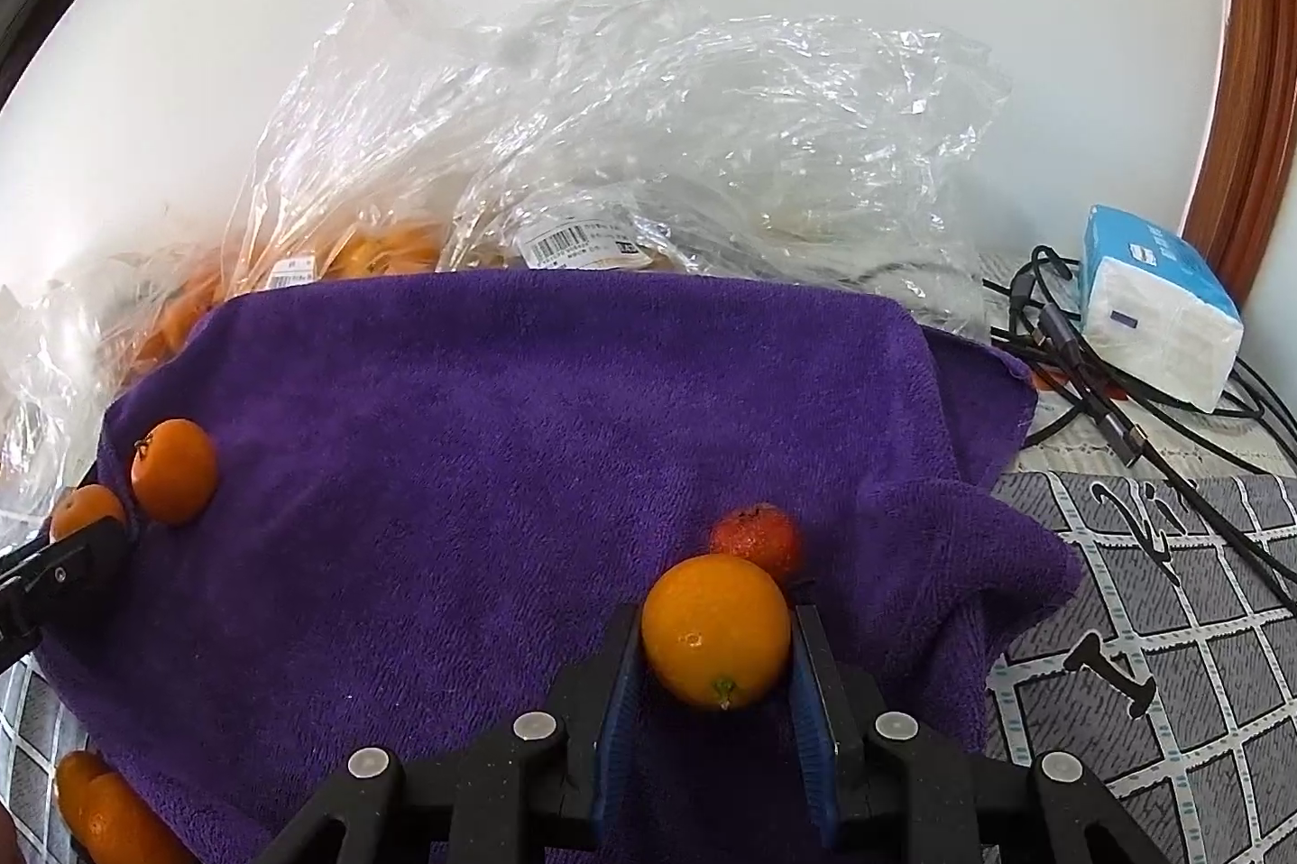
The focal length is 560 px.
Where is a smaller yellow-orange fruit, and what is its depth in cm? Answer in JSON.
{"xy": [716, 640], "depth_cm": 10.0}
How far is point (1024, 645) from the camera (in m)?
0.128
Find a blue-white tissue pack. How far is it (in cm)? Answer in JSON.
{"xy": [1155, 308], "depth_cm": 19.6}
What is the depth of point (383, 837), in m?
0.049
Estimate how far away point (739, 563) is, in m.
0.113
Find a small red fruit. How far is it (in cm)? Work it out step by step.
Pixel: (758, 538)
Edge pixels: (721, 520), (802, 558)
Size in the image = √((802 − 721)² + (558 − 520)²) = 89 px
Actual size ≈ 2.1 cm
Depth = focal length × actual size ÷ size in the image = 560 × 2.1 ÷ 89 = 13.2 cm
